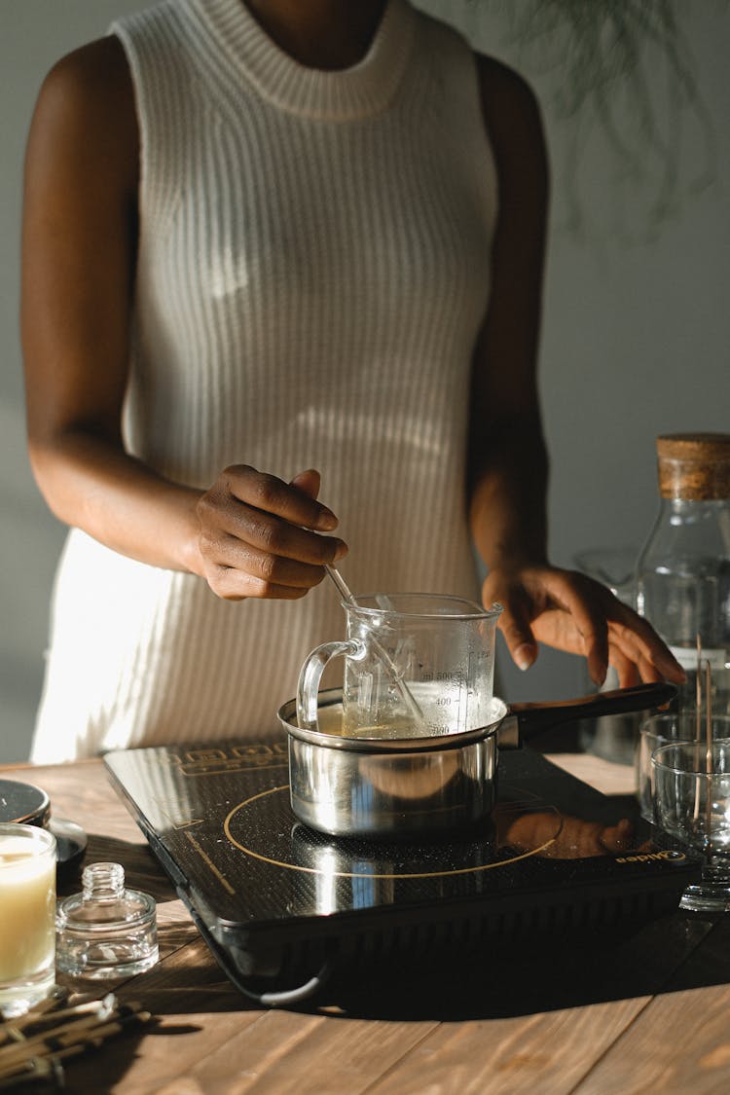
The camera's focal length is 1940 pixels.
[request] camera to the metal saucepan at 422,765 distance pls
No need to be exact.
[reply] approximately 127 centimetres
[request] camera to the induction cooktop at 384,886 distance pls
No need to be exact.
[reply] approximately 123 centimetres
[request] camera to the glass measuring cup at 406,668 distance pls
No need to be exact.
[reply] approximately 135 centimetres
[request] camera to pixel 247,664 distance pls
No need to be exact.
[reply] approximately 196 centimetres
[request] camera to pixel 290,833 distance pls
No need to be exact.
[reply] approximately 132 centimetres
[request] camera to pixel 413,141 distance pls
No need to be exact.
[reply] approximately 195 centimetres
